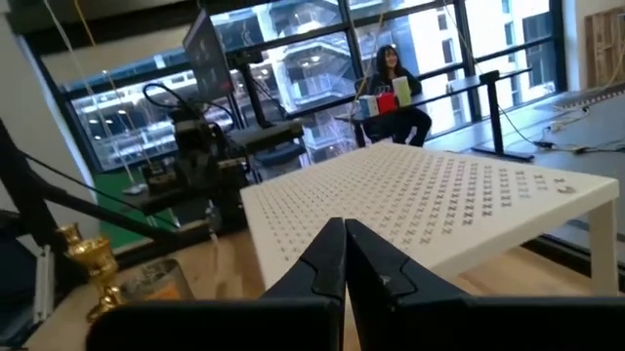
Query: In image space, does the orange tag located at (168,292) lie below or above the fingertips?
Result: Below
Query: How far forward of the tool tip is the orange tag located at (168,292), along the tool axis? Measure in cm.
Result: 22.1cm
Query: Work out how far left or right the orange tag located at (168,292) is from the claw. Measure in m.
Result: Left 0.200m
